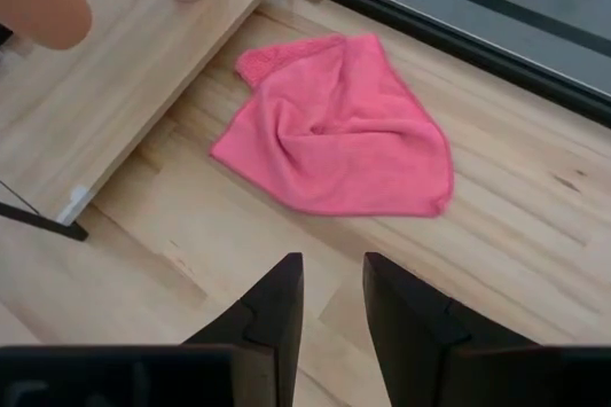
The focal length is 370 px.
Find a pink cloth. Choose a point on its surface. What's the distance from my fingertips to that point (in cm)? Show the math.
Where the fingertips would meet: at (339, 267), depth ≈ 10.9 cm
Pink cloth: at (335, 126), depth ≈ 41.3 cm
Ahead = object depth − fingertip depth = 41.3 − 10.9 = 30.4 cm
Right of the fingertips ≈ 2.5 cm
Down from the fingertips ≈ -10.5 cm
Total distance = √(ahead² + right² + down²) = √(30.4² + 2.5² + (-10.5)²) = 32.3 cm
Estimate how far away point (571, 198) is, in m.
0.379
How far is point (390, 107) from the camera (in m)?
0.421
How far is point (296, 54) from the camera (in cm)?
44.5
